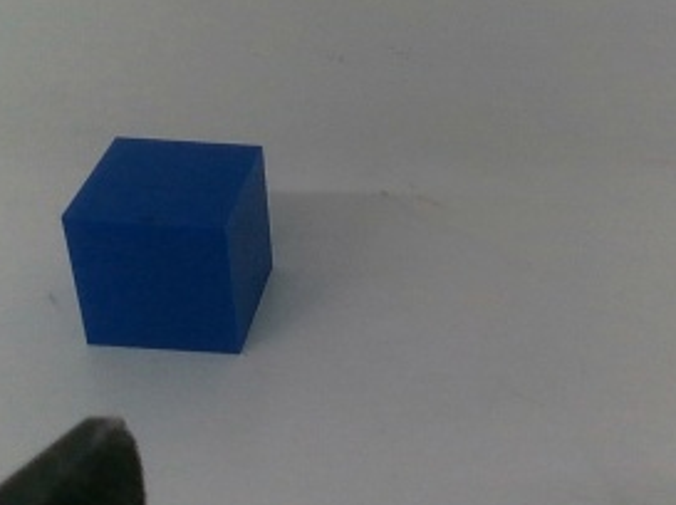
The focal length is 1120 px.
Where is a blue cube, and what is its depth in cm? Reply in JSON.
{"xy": [167, 246], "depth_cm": 33.8}
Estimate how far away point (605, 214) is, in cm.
43.7
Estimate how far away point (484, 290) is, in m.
0.393
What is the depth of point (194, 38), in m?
0.575
